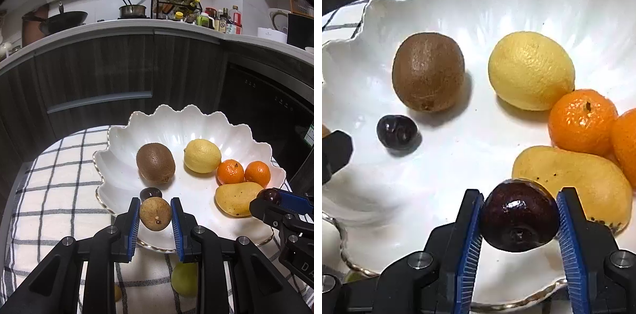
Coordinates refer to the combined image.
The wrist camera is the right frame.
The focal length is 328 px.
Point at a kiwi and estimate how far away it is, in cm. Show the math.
Location: (428, 72)
Edge pixels: (428, 32), (428, 114)
Apparent size = 114 − 32 = 82 px
True size ≈ 6.0 cm
Distance from the camera = focal length × true size ÷ apparent size = 328 × 6.0 ÷ 82 = 24.0 cm
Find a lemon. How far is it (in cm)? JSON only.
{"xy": [531, 70], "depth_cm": 21.0}
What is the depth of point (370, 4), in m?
0.252
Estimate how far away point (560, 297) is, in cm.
16.5
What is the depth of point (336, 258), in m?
0.187
